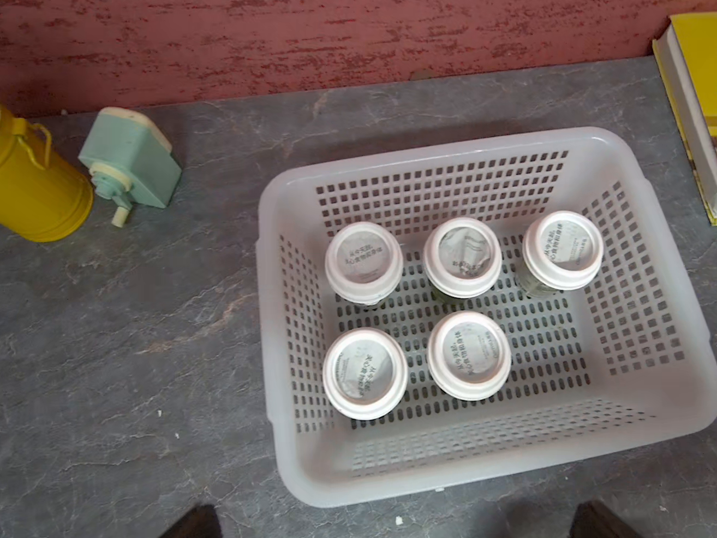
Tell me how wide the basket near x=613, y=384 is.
About 0.354 m.

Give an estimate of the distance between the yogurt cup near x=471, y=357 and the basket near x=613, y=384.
About 0.167 m.

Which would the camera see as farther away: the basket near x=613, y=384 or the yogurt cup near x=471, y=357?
The basket.

